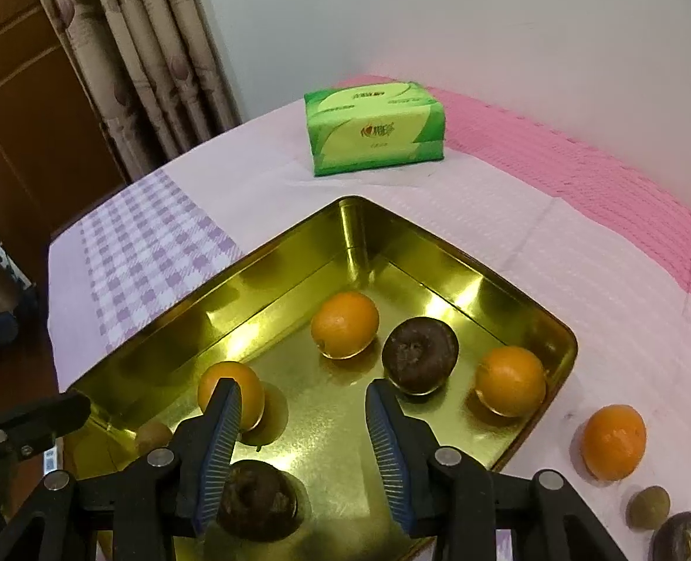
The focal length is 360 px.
Input: Find a curtain and give the pixel.
Output: x=141, y=44
Input: Tell me how far into the scene the gold metal tray @ x=211, y=285 sits, measured from the camera. Use inches.
Output: 8.0in
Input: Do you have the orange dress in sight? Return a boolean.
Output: false
